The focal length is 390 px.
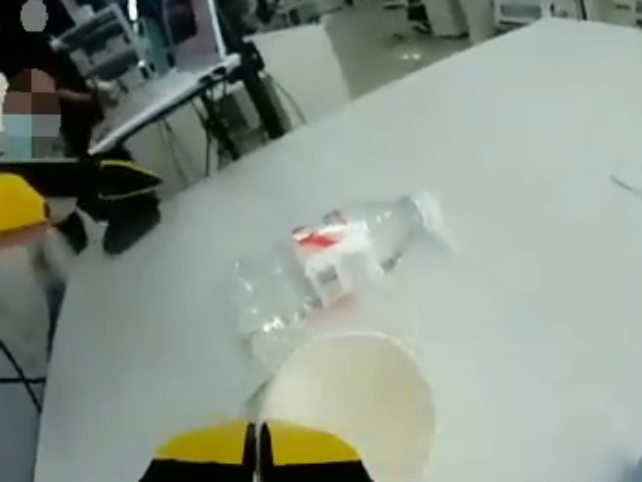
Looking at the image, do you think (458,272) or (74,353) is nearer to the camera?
(458,272)

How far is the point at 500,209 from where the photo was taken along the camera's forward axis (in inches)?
12.40

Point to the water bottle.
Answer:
(323, 268)

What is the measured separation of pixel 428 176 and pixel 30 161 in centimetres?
36.4

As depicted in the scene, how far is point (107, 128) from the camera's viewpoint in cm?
53.8

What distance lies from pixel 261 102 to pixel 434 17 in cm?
392.3

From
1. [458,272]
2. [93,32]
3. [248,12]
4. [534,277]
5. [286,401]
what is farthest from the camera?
[248,12]

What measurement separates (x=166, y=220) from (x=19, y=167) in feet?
1.00

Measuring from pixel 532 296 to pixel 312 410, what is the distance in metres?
0.19

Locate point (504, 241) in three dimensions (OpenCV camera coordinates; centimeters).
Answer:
(14.7, 0.0, 28.6)

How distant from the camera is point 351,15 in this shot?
473.9 centimetres

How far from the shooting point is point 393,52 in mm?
3794

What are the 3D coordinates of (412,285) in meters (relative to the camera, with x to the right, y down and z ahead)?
(0.069, 0.032, 0.286)

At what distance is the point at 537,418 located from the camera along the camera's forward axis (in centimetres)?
17.5

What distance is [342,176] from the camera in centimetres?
45.2

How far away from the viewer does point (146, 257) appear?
1.502 feet

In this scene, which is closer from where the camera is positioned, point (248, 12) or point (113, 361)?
point (113, 361)

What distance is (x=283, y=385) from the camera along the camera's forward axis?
0.389 ft
